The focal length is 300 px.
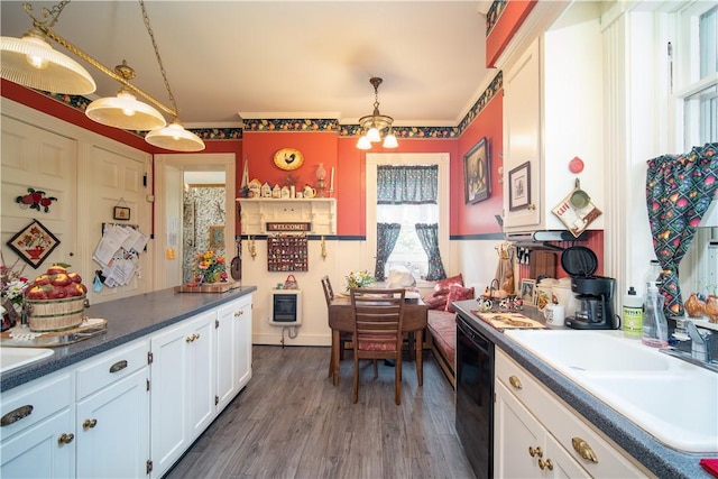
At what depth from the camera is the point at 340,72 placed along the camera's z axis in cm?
290

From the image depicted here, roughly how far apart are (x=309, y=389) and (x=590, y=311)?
2.28 meters

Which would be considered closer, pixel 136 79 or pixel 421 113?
pixel 136 79

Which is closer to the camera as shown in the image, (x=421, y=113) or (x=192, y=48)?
(x=192, y=48)

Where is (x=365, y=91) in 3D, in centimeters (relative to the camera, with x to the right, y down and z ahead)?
(7, -163, 328)

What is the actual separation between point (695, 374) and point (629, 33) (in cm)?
139

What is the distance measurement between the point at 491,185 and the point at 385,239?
5.31ft

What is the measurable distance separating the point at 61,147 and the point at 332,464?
12.7ft

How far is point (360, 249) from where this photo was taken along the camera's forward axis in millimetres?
4113

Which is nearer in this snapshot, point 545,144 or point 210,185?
point 545,144

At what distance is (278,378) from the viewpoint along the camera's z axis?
2943 mm

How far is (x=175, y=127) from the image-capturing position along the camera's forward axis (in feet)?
6.82

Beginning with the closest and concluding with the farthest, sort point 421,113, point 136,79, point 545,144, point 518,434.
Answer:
point 518,434 < point 545,144 < point 136,79 < point 421,113

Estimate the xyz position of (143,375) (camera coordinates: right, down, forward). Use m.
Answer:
(-1.07, 0.67, 1.47)

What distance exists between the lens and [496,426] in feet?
4.65

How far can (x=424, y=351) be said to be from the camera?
142 inches

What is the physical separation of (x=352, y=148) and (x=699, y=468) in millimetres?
3994

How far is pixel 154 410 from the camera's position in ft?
5.08

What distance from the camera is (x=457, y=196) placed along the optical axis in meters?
4.10

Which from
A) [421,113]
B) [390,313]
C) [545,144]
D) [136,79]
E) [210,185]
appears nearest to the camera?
[545,144]

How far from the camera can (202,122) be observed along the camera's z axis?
13.8 ft

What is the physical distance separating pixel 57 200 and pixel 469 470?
4289mm

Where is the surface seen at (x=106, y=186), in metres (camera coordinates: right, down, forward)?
(-3.00, -0.63, 3.53)
